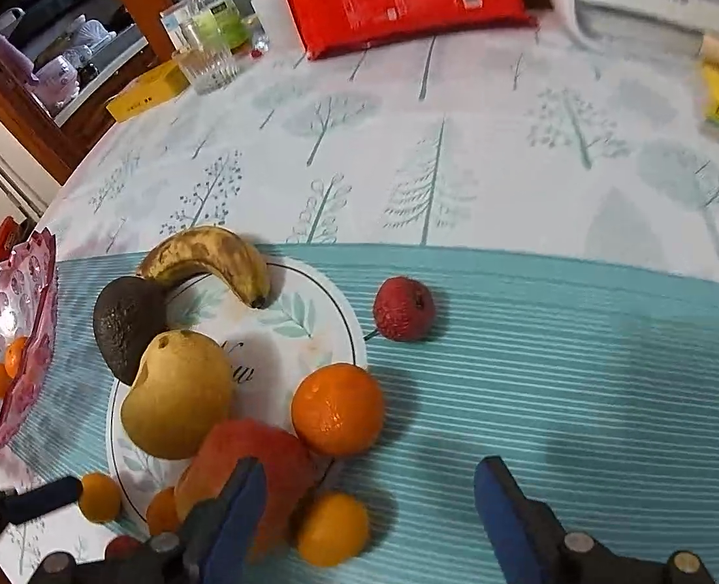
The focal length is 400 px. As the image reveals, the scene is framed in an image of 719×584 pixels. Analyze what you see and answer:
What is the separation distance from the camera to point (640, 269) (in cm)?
19.9

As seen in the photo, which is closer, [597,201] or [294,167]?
[597,201]

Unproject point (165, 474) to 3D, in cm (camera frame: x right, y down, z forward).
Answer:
(-12.4, 11.0, 21.1)

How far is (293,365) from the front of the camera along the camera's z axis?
0.227 meters

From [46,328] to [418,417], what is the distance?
0.301 metres

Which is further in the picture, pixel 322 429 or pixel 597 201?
pixel 597 201

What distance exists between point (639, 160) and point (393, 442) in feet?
0.911

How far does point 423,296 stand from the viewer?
202 millimetres

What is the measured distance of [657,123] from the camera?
0.868 ft

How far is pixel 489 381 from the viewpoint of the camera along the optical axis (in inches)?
7.50

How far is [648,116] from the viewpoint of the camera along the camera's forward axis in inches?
10.71

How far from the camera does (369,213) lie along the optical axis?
278mm

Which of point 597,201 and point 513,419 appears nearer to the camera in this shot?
point 513,419

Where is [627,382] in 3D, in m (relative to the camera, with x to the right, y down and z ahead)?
(0.137, 0.041, 0.168)

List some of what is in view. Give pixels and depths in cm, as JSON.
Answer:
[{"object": "tangerine", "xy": [333, 528], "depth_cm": 14.6}, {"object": "teal striped cloth", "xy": [630, 404], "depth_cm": 16.1}, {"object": "apple", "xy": [280, 463], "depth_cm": 14.7}]

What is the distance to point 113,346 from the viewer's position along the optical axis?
22.8 centimetres

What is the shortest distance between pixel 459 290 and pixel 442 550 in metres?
0.140

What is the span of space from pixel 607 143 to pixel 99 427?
456mm
